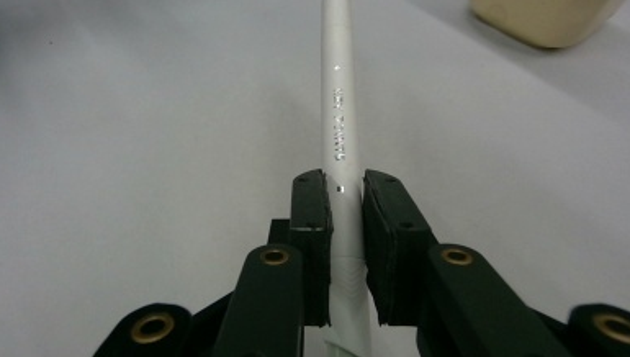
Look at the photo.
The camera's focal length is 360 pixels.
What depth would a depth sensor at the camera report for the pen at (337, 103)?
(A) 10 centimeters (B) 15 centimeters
A
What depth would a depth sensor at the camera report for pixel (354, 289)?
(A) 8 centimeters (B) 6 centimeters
A
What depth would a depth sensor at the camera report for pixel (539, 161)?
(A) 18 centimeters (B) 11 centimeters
A
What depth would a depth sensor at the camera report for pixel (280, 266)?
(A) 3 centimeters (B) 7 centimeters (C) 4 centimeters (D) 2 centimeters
B
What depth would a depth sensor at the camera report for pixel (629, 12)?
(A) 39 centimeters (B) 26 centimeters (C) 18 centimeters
B
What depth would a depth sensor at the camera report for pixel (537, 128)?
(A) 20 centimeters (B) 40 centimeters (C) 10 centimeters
A
